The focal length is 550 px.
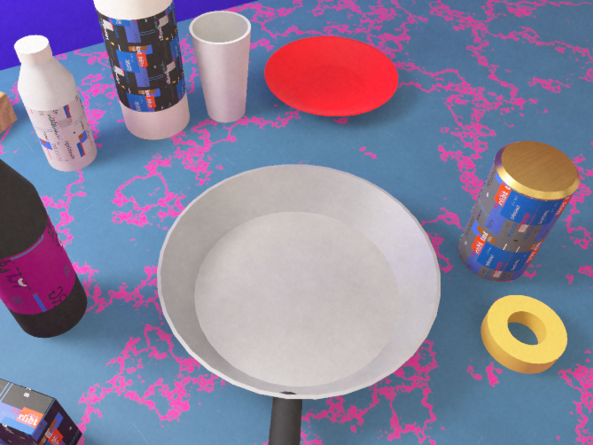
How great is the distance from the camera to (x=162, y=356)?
0.46 m

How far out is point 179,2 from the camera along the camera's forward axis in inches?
34.15

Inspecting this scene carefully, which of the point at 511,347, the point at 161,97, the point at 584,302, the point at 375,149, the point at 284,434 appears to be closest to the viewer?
the point at 284,434

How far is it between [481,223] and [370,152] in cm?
18.3

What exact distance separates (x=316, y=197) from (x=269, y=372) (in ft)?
0.61

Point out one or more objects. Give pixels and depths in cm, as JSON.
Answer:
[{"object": "can", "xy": [517, 209], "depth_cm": 44.5}, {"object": "cup", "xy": [222, 62], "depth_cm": 57.9}]

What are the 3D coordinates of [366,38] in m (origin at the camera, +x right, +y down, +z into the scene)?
(0.098, -0.258, 0.777)

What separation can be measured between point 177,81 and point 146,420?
0.35m

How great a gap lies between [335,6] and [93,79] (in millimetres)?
372

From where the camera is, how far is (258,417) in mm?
430

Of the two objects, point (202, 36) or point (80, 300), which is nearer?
point (80, 300)

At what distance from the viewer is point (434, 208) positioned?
577 millimetres

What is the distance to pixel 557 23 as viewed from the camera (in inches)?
32.19

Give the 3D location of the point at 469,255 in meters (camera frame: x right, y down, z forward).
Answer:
(0.160, 0.031, 0.516)

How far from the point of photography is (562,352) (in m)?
0.46

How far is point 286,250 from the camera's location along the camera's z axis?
53.0cm

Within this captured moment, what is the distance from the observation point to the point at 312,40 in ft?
2.39

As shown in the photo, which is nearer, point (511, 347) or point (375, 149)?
point (511, 347)
